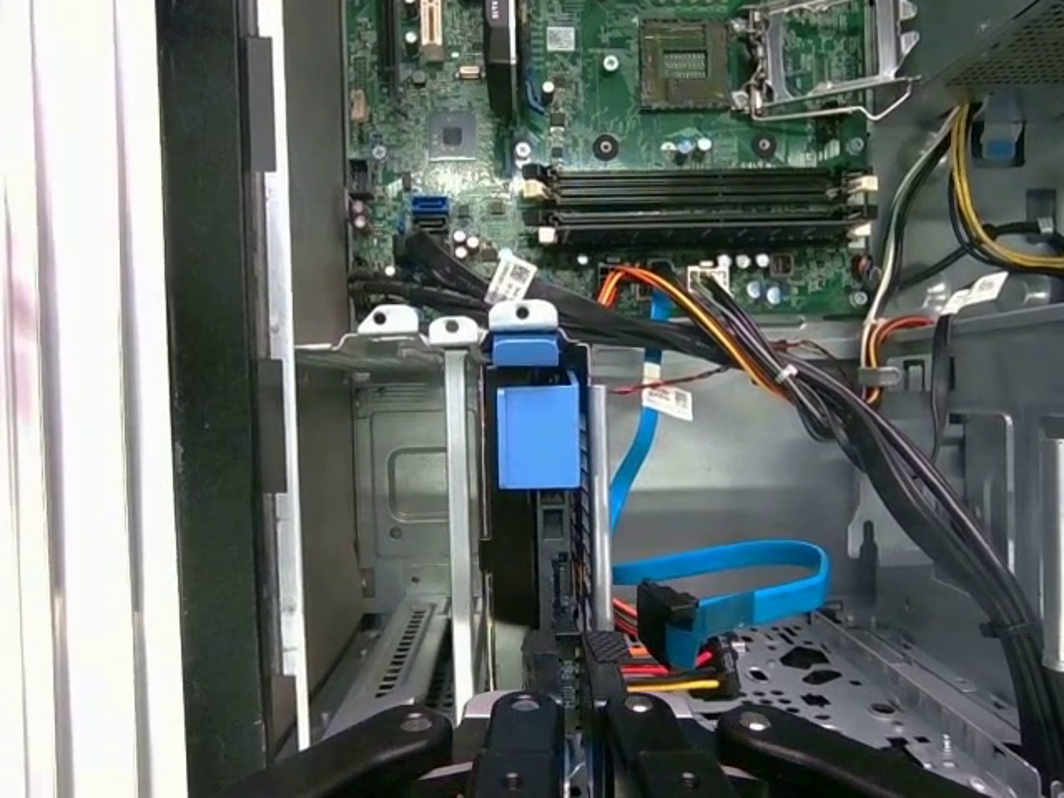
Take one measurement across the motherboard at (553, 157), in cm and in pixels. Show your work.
Actual span ~ 24.7 cm
Endpoints: (349, 157), (866, 157)
Span in pixels = 866 - 349 = 517 px
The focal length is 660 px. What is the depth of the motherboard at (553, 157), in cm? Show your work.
Distance = focal length * actual span / span in pixels = 660 * 24.7 / 517 = 31.5 cm
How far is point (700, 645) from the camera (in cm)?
17.7
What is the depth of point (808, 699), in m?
0.25
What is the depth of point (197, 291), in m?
0.15
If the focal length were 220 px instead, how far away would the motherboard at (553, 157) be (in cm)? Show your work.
Distance = focal length * actual span / span in pixels = 220 * 24.7 / 517 = 10.5 cm
